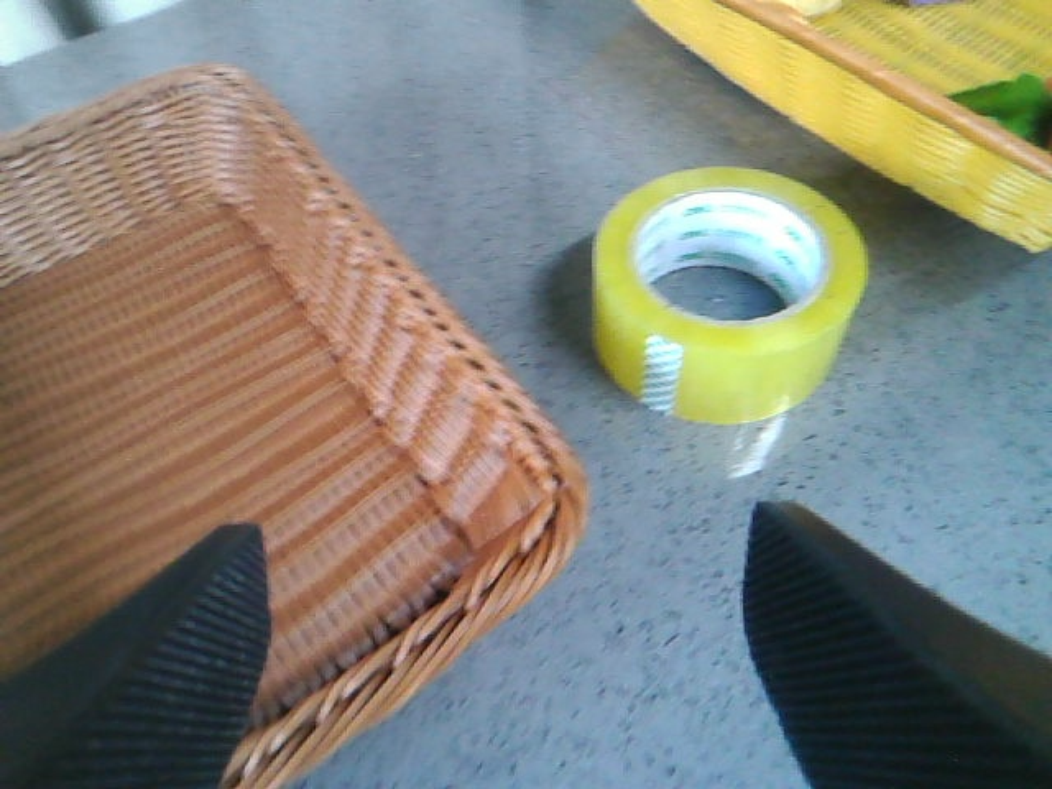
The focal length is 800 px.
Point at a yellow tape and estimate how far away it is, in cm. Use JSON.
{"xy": [699, 369], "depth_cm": 31.6}
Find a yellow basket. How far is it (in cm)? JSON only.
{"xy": [863, 74], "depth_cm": 36.5}
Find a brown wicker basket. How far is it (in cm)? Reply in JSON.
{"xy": [227, 349], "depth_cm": 36.9}
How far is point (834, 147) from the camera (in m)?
0.43
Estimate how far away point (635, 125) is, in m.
0.47
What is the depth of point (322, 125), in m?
0.49
